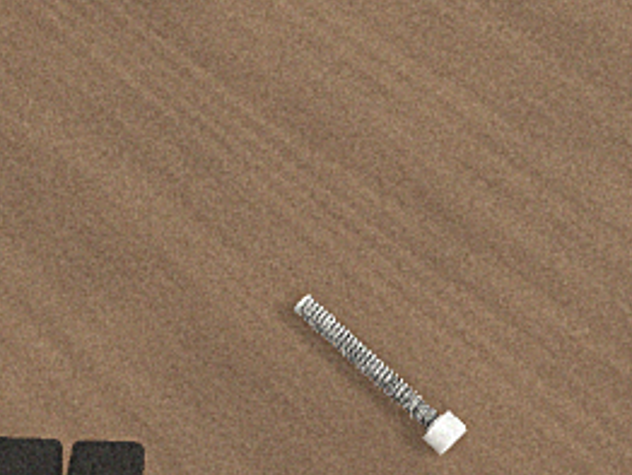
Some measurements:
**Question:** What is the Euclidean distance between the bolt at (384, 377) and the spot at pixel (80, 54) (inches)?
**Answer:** About 3.4in apart.

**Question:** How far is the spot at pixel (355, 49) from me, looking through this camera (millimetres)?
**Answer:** Maybe 203mm.

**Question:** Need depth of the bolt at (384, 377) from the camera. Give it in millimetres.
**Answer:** Close to 174mm.

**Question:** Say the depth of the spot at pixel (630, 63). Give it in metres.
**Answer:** It's 0.206m away.

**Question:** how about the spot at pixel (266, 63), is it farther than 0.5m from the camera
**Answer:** no

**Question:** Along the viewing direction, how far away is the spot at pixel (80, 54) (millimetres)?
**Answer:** About 198mm.

